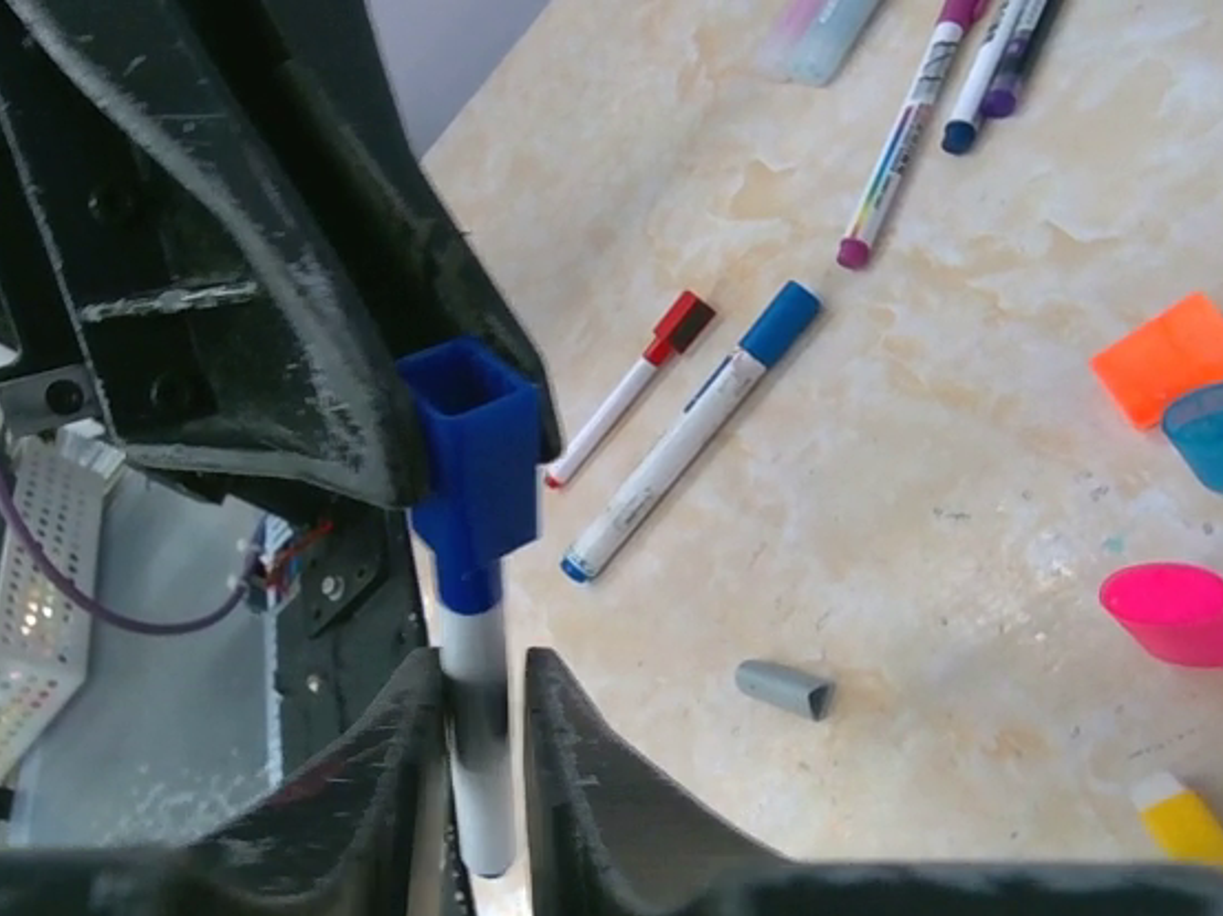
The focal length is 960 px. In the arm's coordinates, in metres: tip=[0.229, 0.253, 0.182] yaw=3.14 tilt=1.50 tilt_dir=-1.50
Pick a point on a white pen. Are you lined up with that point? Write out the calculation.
White pen: pixel (791, 310)
Going straight down, the gripper lands at: (951, 877)
Error right in the image ≈ 0.001 m
Error up in the image ≈ 0.204 m
Image right, in the arm's axes = (cos(yaw), sin(yaw)) = (cos(3.14), sin(3.14)) = (-1.000, 0.002)
Image up, in the arm's axes = (-sin(yaw), cos(yaw)) = (-0.002, -1.000)
Move = error right × image right + error up × image up = 0.001 × (-1.000, 0.002) + 0.204 × (-0.002, -1.000) = (-0.001, -0.204) m
New position = tip + move = (0.229, 0.253) + (-0.001, -0.204) = (0.228, 0.049) m
Distance to move = √((-0.001)² + (-0.204)²) = 0.204 m
Lined up (within 0.02 m)? 0.204 ≥ 0.02, so no
